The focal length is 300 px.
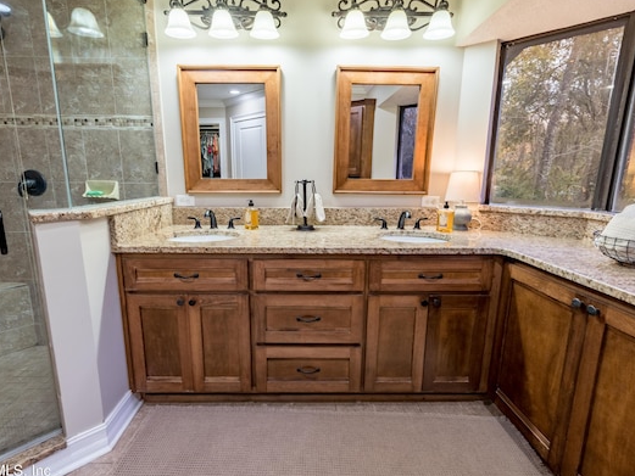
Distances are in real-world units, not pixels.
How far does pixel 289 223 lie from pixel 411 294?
0.94 metres

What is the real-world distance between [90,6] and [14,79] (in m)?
0.65

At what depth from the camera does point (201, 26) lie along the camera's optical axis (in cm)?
186

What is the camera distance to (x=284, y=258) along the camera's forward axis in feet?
4.94

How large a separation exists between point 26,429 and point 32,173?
1.41 metres

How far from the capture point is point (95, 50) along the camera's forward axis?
180cm

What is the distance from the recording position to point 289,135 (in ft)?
6.65

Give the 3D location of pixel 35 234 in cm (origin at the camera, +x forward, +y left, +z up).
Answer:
(113, 109, 1)

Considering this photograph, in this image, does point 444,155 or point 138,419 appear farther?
point 444,155

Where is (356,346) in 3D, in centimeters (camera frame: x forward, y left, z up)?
(161, -20, -57)

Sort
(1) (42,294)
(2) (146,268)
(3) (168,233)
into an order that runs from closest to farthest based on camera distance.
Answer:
1. (1) (42,294)
2. (2) (146,268)
3. (3) (168,233)

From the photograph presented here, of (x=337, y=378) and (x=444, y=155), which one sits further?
(x=444, y=155)

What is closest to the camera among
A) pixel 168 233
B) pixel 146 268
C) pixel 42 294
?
pixel 42 294

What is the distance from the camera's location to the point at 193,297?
4.94 feet

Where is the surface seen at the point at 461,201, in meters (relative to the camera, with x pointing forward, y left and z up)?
(2.01, -0.93, 0.24)

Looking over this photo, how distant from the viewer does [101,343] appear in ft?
4.49

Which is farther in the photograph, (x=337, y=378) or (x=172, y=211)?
(x=172, y=211)

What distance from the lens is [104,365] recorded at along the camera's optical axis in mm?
1386

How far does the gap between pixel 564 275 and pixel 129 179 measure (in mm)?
2322

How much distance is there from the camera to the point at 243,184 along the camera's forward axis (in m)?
2.05

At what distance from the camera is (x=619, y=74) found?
5.54ft

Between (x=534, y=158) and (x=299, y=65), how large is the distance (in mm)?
1617

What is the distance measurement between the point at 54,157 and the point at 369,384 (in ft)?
7.55
